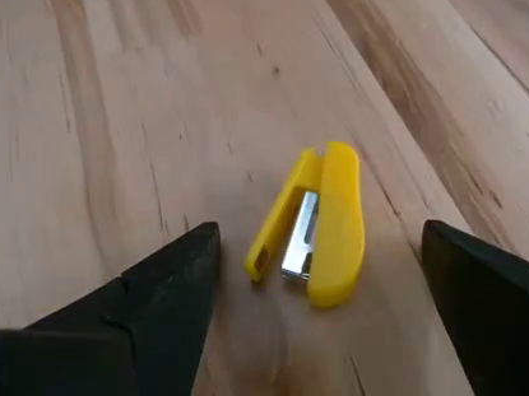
Input: does the gripper's pointing line pass within 3 centimetres of the yellow stapler
(Y/N)
Output: Y.
Input: Depth estimate for the yellow stapler, please. No need to be exact. Say it as you would aloud.
Output: Eleven centimetres.
